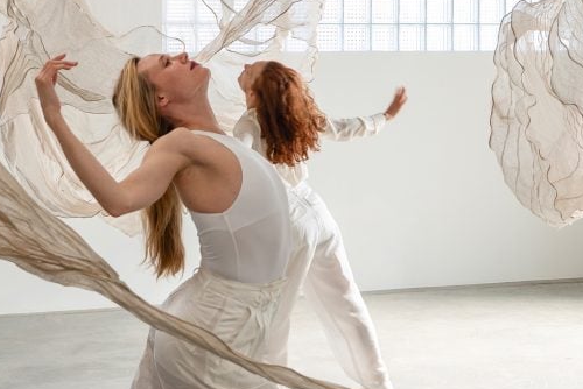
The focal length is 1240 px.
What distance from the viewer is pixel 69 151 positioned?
2366 mm

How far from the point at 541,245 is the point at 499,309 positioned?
1102 mm

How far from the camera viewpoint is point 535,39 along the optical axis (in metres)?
3.35

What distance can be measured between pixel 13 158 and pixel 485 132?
16.9 ft

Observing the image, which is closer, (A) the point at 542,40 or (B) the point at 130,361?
(A) the point at 542,40

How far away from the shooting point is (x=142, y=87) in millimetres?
2879

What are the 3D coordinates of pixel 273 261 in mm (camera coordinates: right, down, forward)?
(-40, 147, 2752)

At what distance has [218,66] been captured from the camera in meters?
3.87

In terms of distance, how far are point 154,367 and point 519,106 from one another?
1.26 m

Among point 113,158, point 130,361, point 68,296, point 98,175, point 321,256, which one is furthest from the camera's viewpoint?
point 68,296

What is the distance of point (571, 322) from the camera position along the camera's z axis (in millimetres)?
6946

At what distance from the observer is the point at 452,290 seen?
7.93 m

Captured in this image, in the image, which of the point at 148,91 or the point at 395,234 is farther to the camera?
the point at 395,234

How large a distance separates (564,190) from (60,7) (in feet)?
4.46

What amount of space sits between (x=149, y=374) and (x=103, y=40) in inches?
38.1

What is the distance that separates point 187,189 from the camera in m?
2.69

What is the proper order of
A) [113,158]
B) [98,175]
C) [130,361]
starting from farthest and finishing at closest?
1. [130,361]
2. [113,158]
3. [98,175]

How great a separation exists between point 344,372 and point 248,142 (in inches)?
55.5

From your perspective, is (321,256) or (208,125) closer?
(208,125)

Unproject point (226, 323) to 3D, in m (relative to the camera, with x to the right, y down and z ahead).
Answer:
(-0.14, 0.28, 2.69)

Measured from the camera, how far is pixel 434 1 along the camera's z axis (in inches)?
324

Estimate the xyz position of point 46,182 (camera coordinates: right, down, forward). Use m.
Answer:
(-0.68, -0.03, 3.40)

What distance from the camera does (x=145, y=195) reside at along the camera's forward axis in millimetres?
2556
